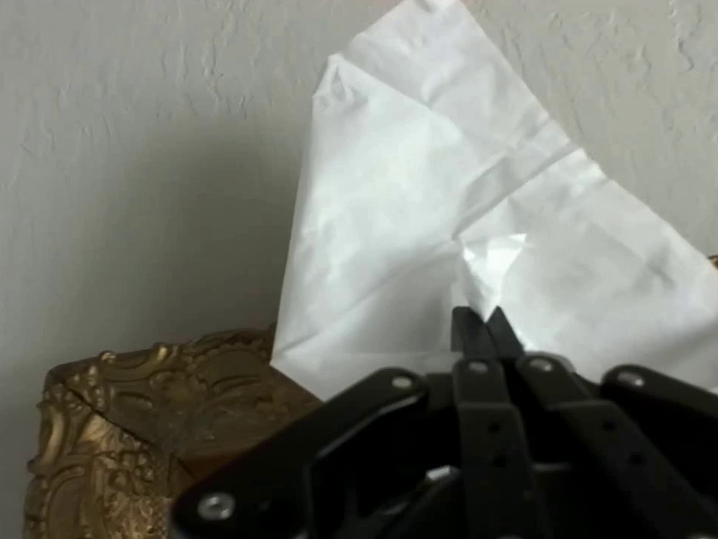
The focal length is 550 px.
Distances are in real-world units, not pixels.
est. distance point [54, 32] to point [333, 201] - 230 millimetres
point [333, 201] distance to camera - 178 millimetres
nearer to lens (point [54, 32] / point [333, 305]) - point [333, 305]
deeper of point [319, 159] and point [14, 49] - point [14, 49]
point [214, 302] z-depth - 254 millimetres
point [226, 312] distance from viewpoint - 252 millimetres
